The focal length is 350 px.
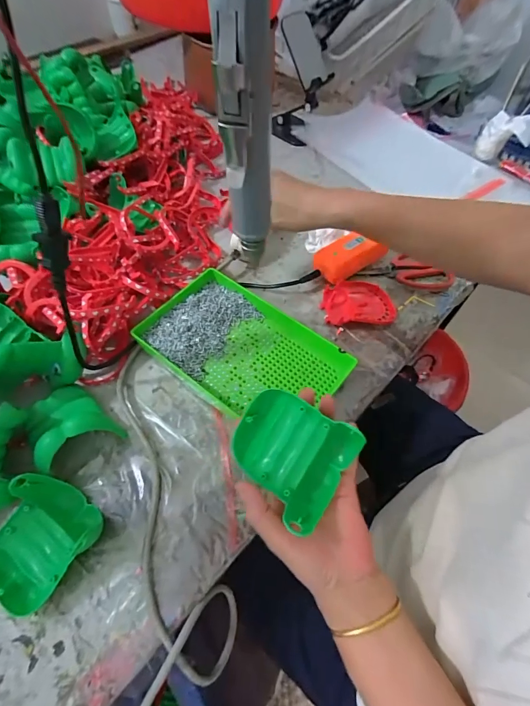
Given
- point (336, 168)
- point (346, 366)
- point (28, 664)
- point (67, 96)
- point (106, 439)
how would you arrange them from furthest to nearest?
point (336, 168) → point (67, 96) → point (346, 366) → point (106, 439) → point (28, 664)

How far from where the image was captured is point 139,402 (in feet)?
1.419

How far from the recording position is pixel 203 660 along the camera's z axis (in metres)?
0.586

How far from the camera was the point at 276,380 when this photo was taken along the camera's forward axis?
1.423ft

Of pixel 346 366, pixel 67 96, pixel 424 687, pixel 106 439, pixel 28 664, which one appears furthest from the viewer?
pixel 67 96

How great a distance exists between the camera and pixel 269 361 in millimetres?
449

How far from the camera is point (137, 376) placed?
1.474 ft

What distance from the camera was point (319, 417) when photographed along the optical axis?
0.290 m

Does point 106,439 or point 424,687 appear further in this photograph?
point 106,439

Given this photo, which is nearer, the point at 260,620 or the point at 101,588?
the point at 101,588

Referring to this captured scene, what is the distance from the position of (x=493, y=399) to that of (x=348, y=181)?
41.18 inches

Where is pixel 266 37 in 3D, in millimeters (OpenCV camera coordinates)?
(1, -179, 200)

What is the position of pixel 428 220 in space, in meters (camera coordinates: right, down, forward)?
(0.166, -0.135, 0.362)

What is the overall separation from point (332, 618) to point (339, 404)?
21.9 centimetres

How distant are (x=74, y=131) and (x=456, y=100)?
1695mm

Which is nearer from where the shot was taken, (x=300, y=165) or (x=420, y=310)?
(x=420, y=310)

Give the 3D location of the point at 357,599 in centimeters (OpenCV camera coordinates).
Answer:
(6.9, 18.5, 26.6)

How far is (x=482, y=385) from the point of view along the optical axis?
1.320 meters

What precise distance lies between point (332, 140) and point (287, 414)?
0.678 metres

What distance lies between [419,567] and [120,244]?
19.73 inches

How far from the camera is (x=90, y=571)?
33.6cm

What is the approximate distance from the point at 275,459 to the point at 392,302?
12.80 inches

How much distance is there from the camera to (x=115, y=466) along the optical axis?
0.387m
